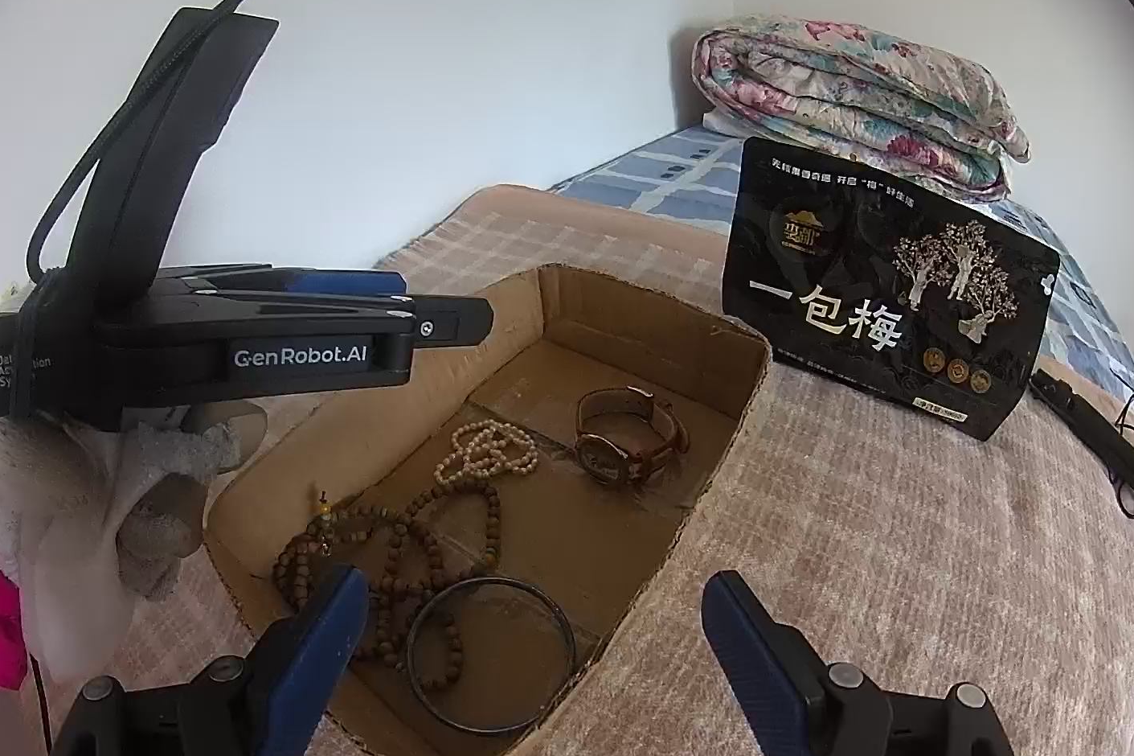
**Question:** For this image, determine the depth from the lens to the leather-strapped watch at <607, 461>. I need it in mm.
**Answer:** 245 millimeters

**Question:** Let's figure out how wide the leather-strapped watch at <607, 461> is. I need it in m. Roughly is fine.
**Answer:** 0.06 meters

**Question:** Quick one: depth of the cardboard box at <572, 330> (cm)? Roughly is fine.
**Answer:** 33 centimeters

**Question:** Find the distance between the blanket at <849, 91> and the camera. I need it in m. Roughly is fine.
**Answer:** 0.64 meters

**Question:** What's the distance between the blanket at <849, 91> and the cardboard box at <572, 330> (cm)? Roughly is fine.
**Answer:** 91 centimeters

